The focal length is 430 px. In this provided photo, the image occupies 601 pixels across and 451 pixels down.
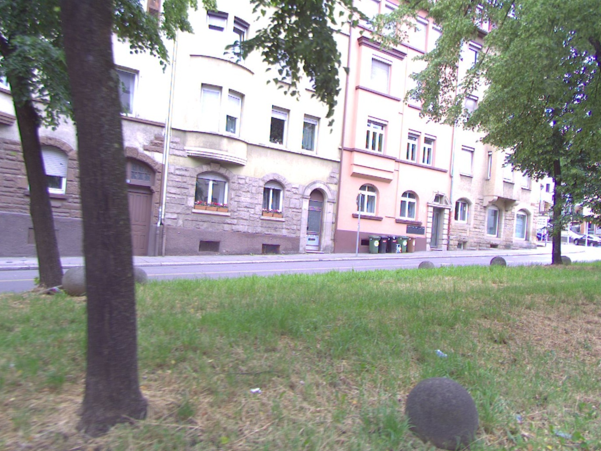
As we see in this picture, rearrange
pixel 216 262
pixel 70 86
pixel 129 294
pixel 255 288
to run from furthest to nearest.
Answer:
pixel 216 262 → pixel 255 288 → pixel 129 294 → pixel 70 86

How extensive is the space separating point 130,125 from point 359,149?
38.2 feet

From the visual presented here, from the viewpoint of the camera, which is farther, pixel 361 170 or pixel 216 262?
pixel 361 170

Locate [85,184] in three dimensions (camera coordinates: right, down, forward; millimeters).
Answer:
(-1340, -246, 2631)

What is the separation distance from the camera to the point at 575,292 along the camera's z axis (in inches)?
331

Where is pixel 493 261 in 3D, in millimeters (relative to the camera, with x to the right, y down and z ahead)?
(6089, 1088, 13832)

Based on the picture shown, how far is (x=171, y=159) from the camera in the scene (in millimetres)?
17807

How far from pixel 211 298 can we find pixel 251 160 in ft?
46.1

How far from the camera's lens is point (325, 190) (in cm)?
2220

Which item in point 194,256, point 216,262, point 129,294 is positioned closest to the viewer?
point 129,294

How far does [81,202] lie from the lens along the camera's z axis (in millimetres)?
2645

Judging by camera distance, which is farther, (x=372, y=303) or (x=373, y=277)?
(x=373, y=277)

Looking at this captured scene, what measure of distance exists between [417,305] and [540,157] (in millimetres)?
12512

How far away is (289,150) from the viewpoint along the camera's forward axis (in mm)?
20992

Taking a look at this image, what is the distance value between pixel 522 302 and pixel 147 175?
1459cm

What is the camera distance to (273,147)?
20490 millimetres

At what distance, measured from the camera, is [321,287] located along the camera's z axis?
23.0 ft

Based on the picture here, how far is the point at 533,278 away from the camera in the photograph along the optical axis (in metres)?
9.23

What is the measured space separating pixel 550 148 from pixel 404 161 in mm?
11536

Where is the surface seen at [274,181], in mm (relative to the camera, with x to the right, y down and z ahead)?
(-1258, -2036, 20826)

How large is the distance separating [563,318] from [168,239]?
578 inches

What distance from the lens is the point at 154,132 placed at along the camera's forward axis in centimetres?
1733
